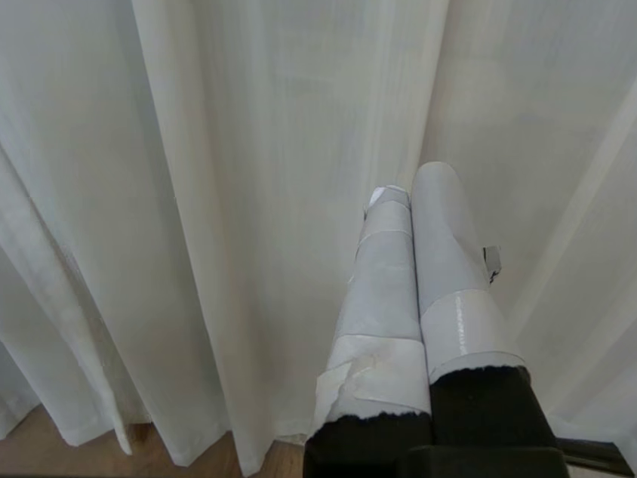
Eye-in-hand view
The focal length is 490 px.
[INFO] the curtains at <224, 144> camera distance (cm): 53.8
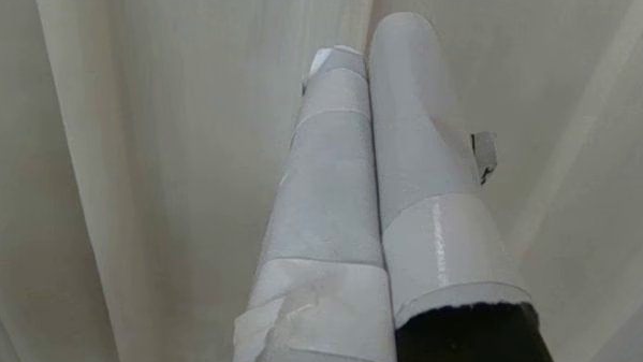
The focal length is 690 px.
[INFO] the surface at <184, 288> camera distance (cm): 81.6
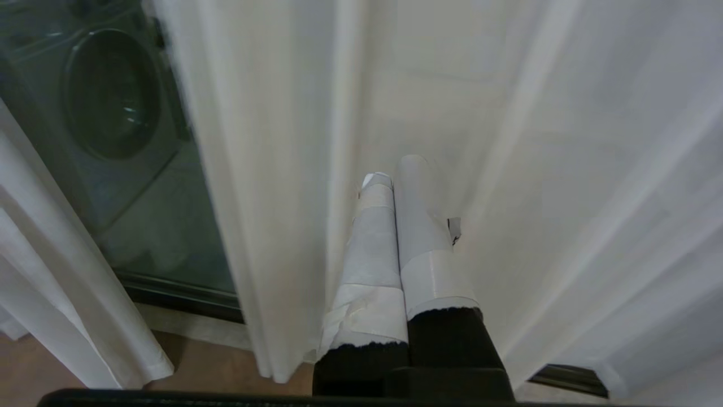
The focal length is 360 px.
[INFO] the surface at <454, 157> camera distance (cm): 52.0
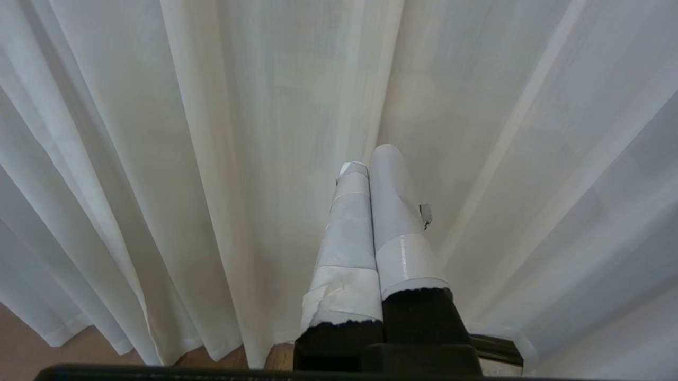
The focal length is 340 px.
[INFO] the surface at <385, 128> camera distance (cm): 51.6
